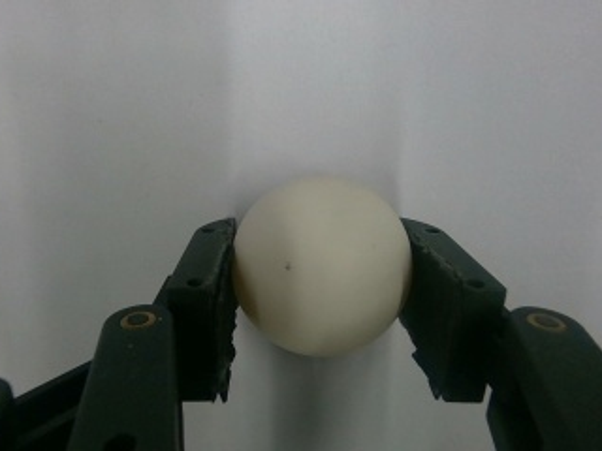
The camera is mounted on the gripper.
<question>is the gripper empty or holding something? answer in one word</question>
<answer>holding</answer>
<question>Measure the straight-line distance from pixel <253, 248> to the cream ball at <320, 265>.</question>
<answer>A straight line from pixel <253, 248> to the cream ball at <320, 265> would be 14 millimeters long.</answer>
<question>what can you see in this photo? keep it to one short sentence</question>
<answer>a cream-white ball between two black gripper fingers, over a plain pale surface.</answer>
<question>What's the depth of the cream ball at <320, 265> in this frame?</question>
<answer>The camera depth at the cream ball at <320, 265> is 70 millimeters.</answer>
<question>What's the camera depth reading for pixel <157, 258>?</question>
<answer>As far as I can tell, pixel <157, 258> is 116 millimeters from the camera.</answer>
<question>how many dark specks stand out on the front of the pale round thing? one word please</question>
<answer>one</answer>
<question>Can you tell how far pixel <253, 248> is from the camera?</question>
<answer>The camera depth at pixel <253, 248> is 76 millimeters.</answer>
